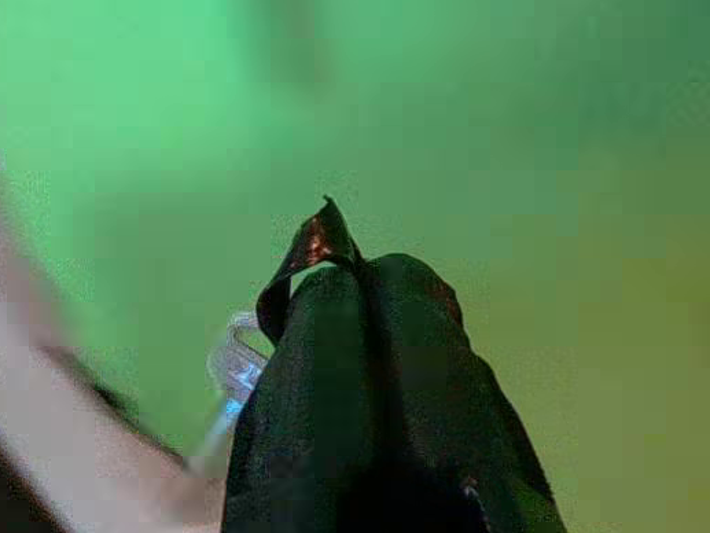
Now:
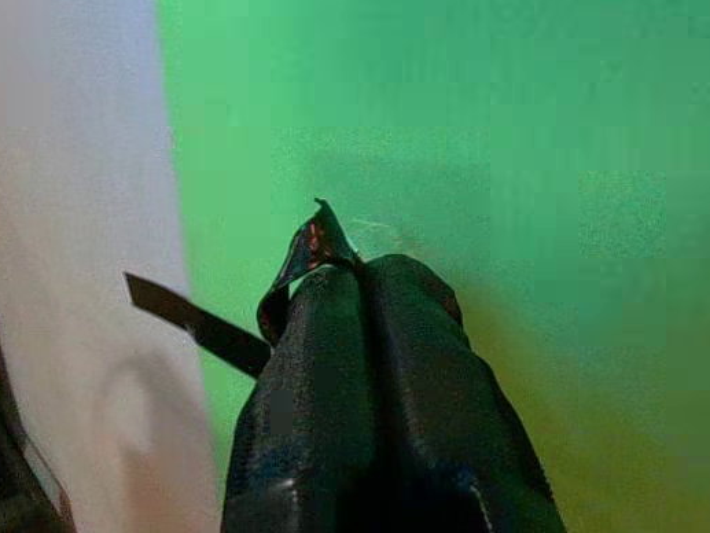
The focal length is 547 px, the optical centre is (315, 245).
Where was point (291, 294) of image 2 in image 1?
on the gripper
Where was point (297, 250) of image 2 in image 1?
on the gripper
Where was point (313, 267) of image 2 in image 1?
on the gripper
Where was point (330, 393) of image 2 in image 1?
on the gripper
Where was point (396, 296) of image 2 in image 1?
on the gripper
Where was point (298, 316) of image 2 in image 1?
on the gripper
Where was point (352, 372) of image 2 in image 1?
on the gripper
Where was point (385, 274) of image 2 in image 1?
on the gripper
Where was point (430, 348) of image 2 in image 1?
on the gripper
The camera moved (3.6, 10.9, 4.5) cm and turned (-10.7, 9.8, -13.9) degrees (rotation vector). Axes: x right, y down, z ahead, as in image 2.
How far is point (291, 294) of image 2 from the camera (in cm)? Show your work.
Match in image 1: it moves with the camera, so can't triangulate
Depth by eye ≈ 9.2 cm
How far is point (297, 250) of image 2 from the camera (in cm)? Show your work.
Match in image 1: it moves with the camera, so can't triangulate
Depth by eye ≈ 9.7 cm
